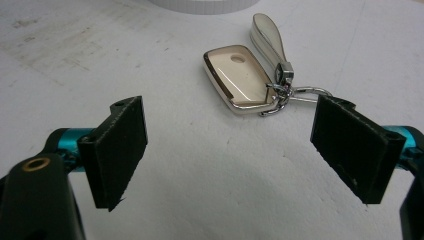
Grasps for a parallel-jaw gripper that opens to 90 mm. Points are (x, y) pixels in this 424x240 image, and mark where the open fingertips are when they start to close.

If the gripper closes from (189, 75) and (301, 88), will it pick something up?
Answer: Yes

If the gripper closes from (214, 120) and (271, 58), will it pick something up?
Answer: No

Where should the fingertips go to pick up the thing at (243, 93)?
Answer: [[193, 67], [294, 74]]

